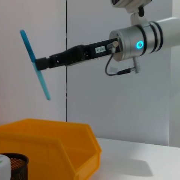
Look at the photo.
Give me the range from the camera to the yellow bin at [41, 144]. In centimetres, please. Roughly 43.4 cm
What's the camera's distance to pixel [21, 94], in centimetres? Roughly 67.5 cm
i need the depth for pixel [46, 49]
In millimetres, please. Roughly 791 mm
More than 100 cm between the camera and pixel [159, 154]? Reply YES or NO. NO
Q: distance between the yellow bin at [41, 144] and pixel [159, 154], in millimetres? Roughly 408 mm
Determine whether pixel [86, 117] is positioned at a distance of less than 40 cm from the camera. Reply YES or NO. NO
